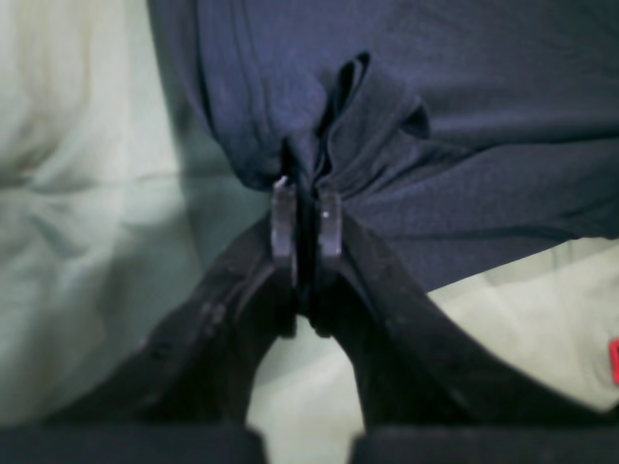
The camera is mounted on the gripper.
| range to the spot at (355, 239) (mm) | 90 |
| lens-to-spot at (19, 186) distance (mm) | 139 |
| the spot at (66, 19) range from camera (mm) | 147 |
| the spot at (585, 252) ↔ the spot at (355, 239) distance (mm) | 266 |
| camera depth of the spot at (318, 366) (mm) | 180 |
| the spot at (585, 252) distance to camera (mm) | 266 |
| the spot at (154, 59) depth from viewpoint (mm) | 159 |
